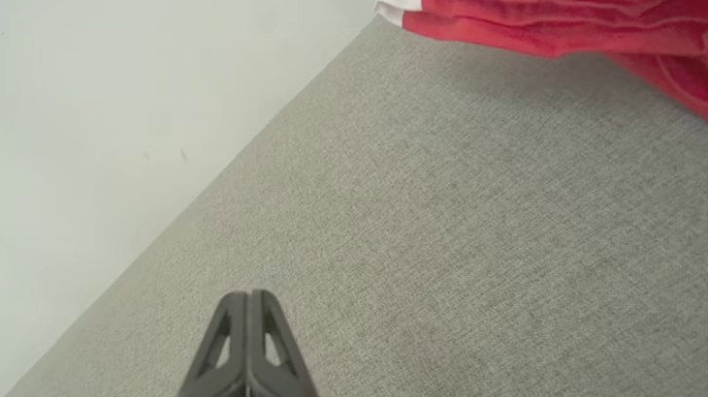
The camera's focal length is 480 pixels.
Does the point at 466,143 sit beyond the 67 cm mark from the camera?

No

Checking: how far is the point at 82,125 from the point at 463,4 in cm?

50.9 cm

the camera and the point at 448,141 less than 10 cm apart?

No

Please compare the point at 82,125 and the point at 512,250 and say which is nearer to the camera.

The point at 512,250

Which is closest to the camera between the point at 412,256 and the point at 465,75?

The point at 412,256

